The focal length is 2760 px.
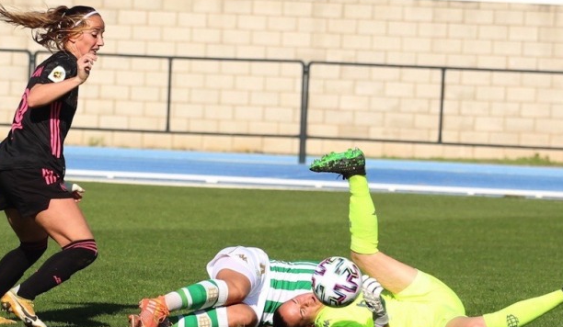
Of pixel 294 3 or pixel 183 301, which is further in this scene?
pixel 294 3

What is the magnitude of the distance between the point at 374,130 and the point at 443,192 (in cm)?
1047

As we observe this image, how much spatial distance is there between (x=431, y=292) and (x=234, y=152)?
34305 millimetres

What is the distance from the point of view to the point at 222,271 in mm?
16154

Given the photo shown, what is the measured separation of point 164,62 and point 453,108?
5.19m

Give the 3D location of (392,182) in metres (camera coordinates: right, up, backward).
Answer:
(1.64, -0.28, -40.76)

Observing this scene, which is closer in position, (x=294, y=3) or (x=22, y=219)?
(x=22, y=219)

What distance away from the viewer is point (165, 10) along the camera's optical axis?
4956 cm

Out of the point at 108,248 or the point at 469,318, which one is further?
the point at 108,248

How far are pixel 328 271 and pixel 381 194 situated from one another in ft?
73.7

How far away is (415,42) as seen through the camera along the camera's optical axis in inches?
1936

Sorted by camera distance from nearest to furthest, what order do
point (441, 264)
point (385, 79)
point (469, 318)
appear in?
point (469, 318) < point (441, 264) < point (385, 79)

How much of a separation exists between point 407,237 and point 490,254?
245 centimetres

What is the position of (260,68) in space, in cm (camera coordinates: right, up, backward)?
(-37, 168, -4881)

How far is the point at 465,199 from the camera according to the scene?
120 ft

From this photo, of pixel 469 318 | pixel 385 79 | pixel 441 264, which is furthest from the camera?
pixel 385 79

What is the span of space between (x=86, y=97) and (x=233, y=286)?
33619 millimetres

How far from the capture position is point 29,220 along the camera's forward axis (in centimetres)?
1599

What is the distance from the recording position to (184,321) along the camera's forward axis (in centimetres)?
1588

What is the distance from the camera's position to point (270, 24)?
49.5 meters

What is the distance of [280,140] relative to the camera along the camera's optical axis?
49.0 meters

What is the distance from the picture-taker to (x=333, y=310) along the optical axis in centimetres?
1537

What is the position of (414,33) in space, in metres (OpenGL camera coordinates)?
(2.37, 2.32, -49.17)
